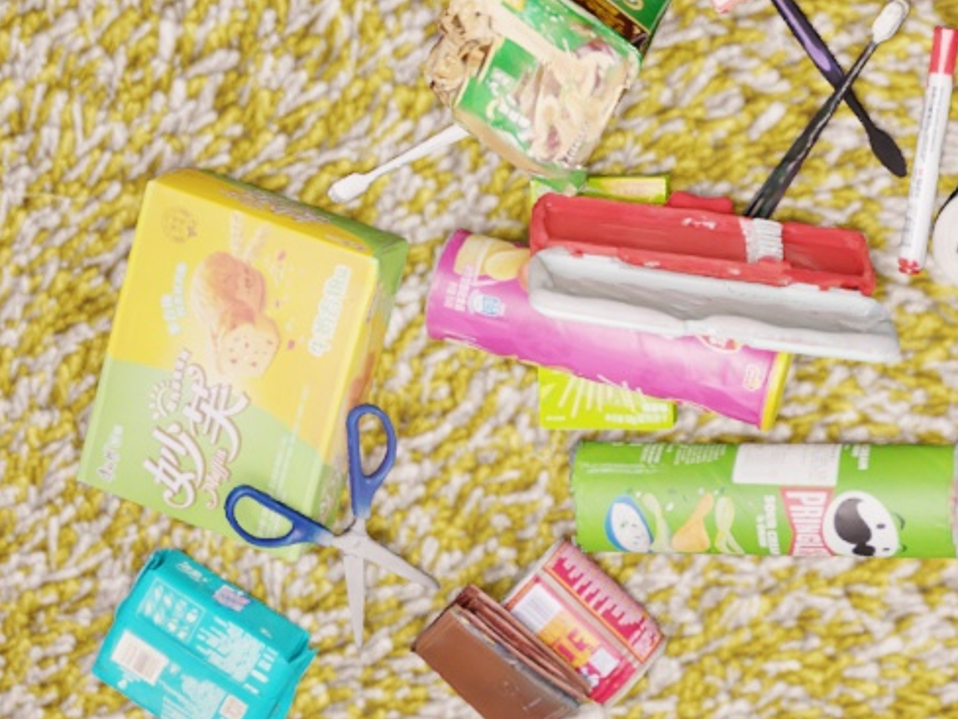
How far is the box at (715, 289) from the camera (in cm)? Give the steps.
Edges: (530, 263), (889, 310)
Real size across the view ≈ 20.2 cm
Size in the image = √((889 − 530)² + (310 − 263)²) = 362 px
Focal length ≈ 1800 px
Depth = focal length × real size / size in the image = 1800 × 20.2 / 362 = 100.4 cm
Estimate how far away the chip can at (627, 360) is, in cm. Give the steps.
Edges: (430, 278), (785, 378)
Real size across the view ≈ 21.6 cm
Size in the image = √((785 − 430)² + (378 − 278)²) = 369 px
Depth = focal length × real size / size in the image = 1800 × 21.6 / 369 = 105.4 cm
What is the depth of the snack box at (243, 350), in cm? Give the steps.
Edges: (285, 196), (203, 529)
Real size across the view ≈ 21.7 cm
Size in the image = √((285 − 203)² + (529 − 196)²) = 343 px
Depth = focal length × real size / size in the image = 1800 × 21.7 / 343 = 113.9 cm
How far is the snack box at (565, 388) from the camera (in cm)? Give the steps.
Edges: (606, 180), (606, 431)
Real size across the view ≈ 15.4 cm
Size in the image = 431 − 180 = 251 px
Depth = focal length × real size / size in the image = 1800 × 15.4 / 251 = 110.4 cm
